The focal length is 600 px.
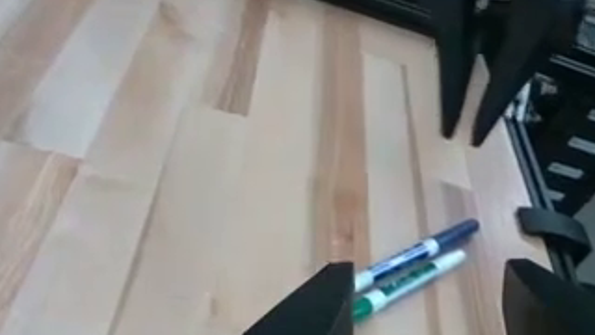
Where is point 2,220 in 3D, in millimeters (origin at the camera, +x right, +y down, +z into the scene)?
(-146, 27, 323)

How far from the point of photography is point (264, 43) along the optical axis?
20.37 inches

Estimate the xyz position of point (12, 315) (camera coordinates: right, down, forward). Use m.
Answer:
(-0.127, 0.067, 0.286)

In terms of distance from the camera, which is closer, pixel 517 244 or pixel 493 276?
pixel 493 276

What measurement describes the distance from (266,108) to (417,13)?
0.243 m

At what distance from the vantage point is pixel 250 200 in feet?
1.247

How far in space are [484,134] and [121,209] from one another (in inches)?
7.93

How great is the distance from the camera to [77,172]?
0.359 metres

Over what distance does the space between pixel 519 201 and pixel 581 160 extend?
0.293 meters

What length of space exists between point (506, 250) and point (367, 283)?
5.02 inches

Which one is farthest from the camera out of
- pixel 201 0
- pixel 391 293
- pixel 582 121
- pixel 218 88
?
pixel 582 121

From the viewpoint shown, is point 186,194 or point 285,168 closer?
point 186,194

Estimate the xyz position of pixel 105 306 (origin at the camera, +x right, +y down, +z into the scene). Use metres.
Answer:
(-0.091, 0.067, 0.302)

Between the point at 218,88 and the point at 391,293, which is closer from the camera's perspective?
the point at 391,293

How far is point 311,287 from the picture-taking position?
0.093 metres

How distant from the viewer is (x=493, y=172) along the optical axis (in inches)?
18.84

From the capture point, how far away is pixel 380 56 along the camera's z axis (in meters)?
0.561

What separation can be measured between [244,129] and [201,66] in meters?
0.072

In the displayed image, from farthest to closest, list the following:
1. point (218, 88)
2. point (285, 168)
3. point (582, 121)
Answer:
point (582, 121)
point (218, 88)
point (285, 168)

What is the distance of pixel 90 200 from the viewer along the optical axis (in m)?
0.347

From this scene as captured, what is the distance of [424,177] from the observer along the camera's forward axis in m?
0.446

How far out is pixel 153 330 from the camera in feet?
0.981

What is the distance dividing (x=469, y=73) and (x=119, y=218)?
0.204 metres
